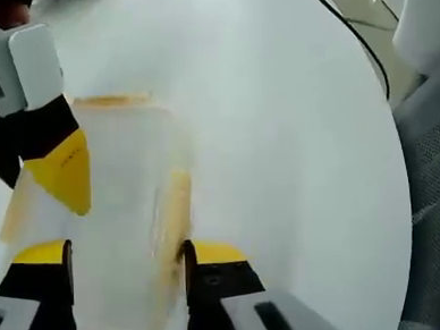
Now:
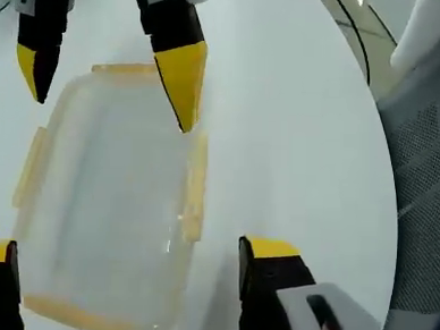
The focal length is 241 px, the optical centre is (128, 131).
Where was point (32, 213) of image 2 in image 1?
[33, 238]
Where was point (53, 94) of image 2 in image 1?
hidden
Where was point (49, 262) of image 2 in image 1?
hidden
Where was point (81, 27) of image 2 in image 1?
[84, 46]
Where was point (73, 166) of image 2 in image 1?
hidden
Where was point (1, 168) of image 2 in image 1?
[6, 192]
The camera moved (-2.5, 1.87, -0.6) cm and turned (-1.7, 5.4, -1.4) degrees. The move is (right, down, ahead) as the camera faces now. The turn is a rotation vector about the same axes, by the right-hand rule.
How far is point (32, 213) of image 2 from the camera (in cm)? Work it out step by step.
Same point in image 1: (33, 238)
Lens distortion: too large to triangulate
Depth ≈ 21.1 cm
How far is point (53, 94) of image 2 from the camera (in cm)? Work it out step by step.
Same point in image 1: hidden, so can't triangulate
Depth ≈ 29.0 cm
